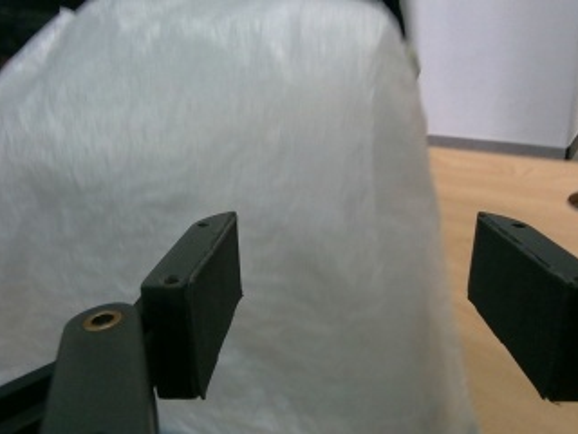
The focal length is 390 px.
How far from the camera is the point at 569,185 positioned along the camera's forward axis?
398 mm

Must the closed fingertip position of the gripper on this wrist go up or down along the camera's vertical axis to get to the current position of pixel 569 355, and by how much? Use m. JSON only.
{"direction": "down", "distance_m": 0.018}

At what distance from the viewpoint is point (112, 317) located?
0.068m

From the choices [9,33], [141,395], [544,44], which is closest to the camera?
[141,395]

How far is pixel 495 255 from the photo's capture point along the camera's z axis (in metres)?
0.087

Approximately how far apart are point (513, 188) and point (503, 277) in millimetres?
394

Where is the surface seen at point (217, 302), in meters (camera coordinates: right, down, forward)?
(-0.015, 0.018, 0.085)

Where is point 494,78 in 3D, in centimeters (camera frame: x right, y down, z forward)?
(87.5, -59.0, 160.2)

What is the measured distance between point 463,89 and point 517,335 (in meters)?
1.885

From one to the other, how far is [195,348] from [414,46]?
6.432 feet

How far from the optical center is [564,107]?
1489 mm

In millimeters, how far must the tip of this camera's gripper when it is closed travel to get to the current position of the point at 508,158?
461

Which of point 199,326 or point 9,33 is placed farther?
point 9,33

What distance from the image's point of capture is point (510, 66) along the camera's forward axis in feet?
5.043

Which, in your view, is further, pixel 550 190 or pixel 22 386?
pixel 550 190

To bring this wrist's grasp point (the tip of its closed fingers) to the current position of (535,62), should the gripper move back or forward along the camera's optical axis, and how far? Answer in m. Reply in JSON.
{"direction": "forward", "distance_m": 1.363}

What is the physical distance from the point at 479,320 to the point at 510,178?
23.0cm

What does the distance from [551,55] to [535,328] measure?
178.6cm

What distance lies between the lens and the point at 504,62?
1545mm

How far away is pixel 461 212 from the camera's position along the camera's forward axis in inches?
15.86

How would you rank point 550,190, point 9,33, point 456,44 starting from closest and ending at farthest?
point 9,33, point 550,190, point 456,44

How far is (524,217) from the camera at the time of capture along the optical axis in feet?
1.211

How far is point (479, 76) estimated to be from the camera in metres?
1.636

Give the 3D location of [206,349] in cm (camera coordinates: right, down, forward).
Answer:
(-1.6, 2.6, 7.9)

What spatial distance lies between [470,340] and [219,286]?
0.803ft

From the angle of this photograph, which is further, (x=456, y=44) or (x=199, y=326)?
(x=456, y=44)

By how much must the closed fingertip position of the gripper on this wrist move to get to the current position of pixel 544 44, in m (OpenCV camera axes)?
(0.965, -0.671, 1.313)
